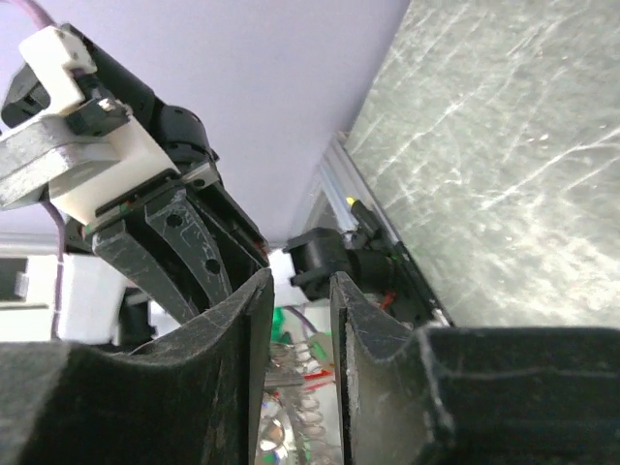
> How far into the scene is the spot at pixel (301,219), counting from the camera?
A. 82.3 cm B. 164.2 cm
A.
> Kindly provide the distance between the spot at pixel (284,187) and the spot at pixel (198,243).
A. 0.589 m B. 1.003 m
A.
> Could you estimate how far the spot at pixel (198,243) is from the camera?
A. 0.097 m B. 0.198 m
B.
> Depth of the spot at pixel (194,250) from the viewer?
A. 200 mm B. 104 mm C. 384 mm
A.
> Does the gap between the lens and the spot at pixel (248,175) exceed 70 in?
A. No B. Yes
A.
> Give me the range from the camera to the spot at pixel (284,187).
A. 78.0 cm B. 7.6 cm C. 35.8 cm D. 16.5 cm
A.
